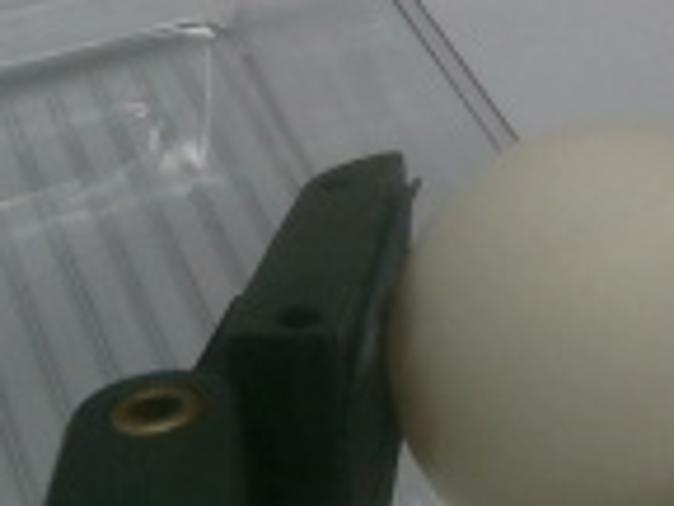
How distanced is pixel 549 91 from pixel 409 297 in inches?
7.34

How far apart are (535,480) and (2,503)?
5.66 inches

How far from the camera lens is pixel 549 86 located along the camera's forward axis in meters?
0.263

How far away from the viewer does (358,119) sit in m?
0.252

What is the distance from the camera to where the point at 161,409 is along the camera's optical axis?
7.5 cm

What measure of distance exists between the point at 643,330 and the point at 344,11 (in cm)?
21.9

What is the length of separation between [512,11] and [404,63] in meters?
0.038

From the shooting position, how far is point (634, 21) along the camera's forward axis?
279 millimetres

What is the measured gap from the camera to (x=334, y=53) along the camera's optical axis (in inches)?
10.36

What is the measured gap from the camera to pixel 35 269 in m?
0.223

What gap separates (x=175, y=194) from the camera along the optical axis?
23.6cm

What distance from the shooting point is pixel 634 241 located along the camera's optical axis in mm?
65

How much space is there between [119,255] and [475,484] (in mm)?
157

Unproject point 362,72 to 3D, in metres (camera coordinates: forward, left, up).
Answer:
(0.260, -0.007, 0.046)

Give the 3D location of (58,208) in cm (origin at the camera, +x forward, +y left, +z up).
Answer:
(23.2, 5.9, 1.0)

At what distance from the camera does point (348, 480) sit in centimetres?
7.8

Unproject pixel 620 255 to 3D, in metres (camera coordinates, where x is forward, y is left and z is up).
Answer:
(0.065, -0.019, 0.000)
